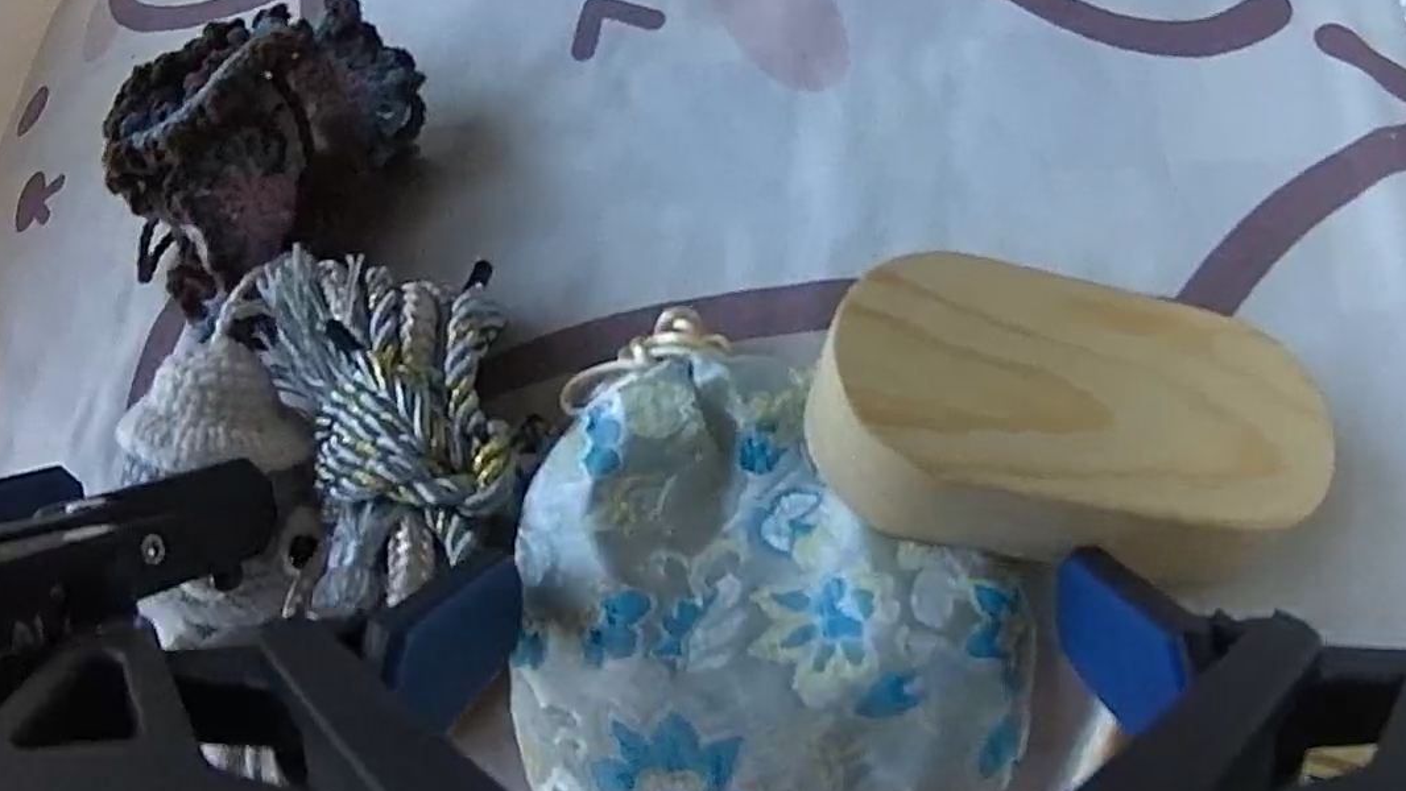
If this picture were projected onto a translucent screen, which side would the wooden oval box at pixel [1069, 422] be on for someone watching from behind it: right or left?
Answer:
Left
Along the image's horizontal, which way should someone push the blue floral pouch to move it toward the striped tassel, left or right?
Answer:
Left
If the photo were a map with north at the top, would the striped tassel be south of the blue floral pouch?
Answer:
No
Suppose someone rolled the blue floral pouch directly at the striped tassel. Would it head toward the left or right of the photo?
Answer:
Left
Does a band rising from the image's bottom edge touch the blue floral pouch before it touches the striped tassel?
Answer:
Yes
